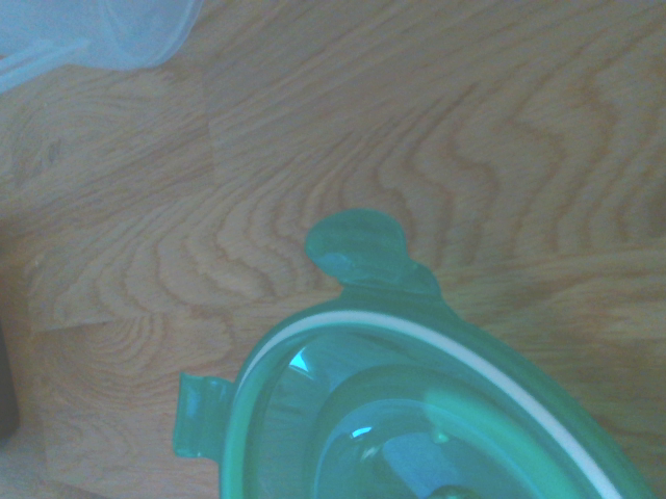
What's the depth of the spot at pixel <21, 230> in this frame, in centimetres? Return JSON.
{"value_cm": 43.5}
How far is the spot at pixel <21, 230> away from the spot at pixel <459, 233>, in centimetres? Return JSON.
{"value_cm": 35.7}
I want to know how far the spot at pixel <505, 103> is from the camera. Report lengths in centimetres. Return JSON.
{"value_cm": 16.5}
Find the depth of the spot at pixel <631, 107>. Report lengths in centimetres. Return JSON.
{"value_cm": 14.3}
